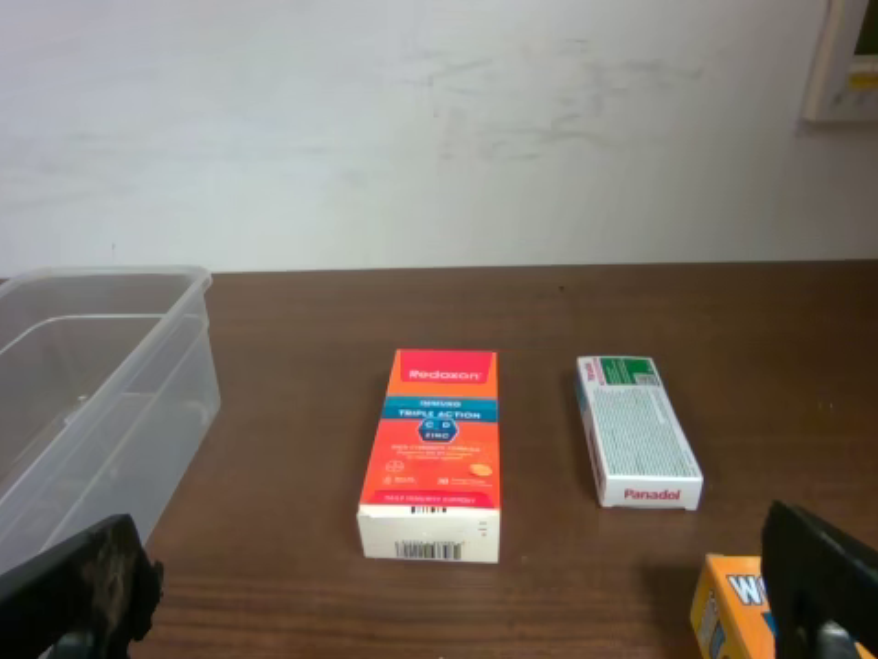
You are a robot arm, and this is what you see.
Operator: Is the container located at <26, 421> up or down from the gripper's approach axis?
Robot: Down
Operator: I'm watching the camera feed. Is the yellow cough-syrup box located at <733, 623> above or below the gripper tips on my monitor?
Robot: Below
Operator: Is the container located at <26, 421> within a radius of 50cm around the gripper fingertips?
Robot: Yes
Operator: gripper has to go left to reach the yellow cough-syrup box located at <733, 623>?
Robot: No
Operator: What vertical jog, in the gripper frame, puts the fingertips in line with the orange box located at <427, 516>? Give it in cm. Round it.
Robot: Down by 13cm
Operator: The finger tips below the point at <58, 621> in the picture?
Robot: No
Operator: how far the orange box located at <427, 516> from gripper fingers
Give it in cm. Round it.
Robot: Around 19cm
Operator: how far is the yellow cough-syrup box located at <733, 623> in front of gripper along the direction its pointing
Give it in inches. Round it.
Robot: Around 3in
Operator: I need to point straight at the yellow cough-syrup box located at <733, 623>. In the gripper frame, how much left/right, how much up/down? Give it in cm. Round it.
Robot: Right by 11cm, down by 12cm
